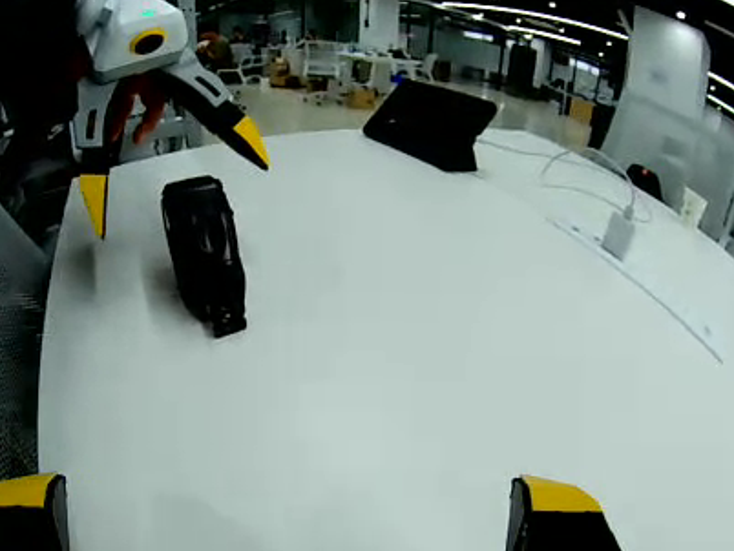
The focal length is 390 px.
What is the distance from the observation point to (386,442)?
0.641ft

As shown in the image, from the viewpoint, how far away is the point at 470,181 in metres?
0.54

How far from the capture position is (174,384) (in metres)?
0.20

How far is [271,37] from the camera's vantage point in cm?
453.4

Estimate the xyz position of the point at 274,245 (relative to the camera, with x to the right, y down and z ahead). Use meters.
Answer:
(-0.081, -0.027, 0.336)

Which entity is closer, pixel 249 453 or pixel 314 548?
pixel 314 548

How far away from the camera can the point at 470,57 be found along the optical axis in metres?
4.83

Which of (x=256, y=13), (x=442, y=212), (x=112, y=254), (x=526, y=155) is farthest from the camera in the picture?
(x=256, y=13)

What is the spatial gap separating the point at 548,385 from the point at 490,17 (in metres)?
6.00

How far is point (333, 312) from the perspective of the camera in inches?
10.82

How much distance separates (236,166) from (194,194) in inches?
10.57

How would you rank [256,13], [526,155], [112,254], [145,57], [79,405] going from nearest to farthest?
1. [79,405]
2. [145,57]
3. [112,254]
4. [526,155]
5. [256,13]

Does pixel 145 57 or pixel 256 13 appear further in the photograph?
pixel 256 13

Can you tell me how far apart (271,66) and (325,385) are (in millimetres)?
4420

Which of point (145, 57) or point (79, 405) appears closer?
point (79, 405)

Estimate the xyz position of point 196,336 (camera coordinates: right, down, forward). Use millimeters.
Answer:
(-111, 41, 235)

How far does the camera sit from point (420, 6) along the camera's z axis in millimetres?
4573

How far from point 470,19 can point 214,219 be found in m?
5.95

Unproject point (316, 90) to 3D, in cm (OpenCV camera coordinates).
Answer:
(-44.2, -190.0, 362.3)

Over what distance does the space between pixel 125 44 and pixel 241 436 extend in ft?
0.87

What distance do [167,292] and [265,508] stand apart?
0.18 meters

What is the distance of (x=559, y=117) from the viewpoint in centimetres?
429.5

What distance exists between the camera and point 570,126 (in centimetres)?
415.7
